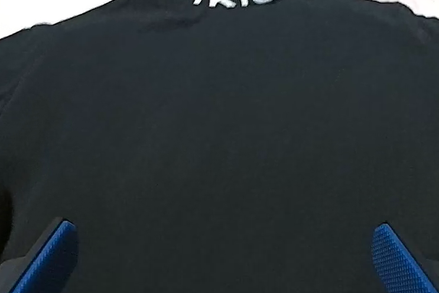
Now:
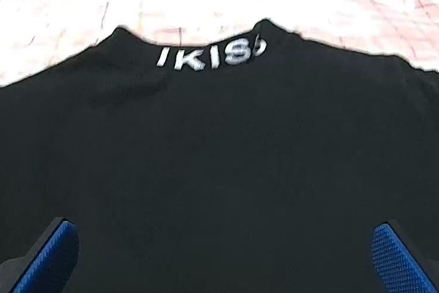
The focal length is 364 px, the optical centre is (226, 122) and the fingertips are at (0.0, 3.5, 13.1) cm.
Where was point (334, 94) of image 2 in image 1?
[348, 26]
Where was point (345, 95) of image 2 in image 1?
[358, 28]
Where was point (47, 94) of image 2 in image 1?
[97, 25]
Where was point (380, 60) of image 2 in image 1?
[386, 6]
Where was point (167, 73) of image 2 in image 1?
[203, 9]
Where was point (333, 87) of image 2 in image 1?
[347, 22]
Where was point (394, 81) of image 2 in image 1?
[399, 22]
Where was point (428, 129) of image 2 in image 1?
[432, 56]
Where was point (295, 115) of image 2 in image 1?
[316, 40]
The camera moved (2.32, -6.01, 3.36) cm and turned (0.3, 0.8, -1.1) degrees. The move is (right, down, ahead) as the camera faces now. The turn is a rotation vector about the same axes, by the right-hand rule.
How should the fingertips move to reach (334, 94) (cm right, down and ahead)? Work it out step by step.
Same point in image 1: (348, 26)
Lens distortion: too large to triangulate
Depth: about 27.1 cm
Right of the camera: about 8.3 cm
Down from the camera: about -2.2 cm
Offset = (right, down, depth) - fingertips = (8.3, -2.2, 27.1) - (0.0, 3.5, 13.1) = (8.3, -5.7, 14.0) cm
If I closed now, would that point be between the fingertips? no
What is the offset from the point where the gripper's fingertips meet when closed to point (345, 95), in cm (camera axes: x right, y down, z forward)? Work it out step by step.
Same point in image 1: (358, 28)
Lens distortion: too large to triangulate
Depth: about 27.1 cm
Right of the camera: about 9.2 cm
Down from the camera: about -2.1 cm
Offset = (right, down, depth) - fingertips = (9.2, -2.1, 27.1) - (0.0, 3.5, 13.1) = (9.2, -5.6, 14.0) cm
If I closed now, would that point be between the fingertips? no
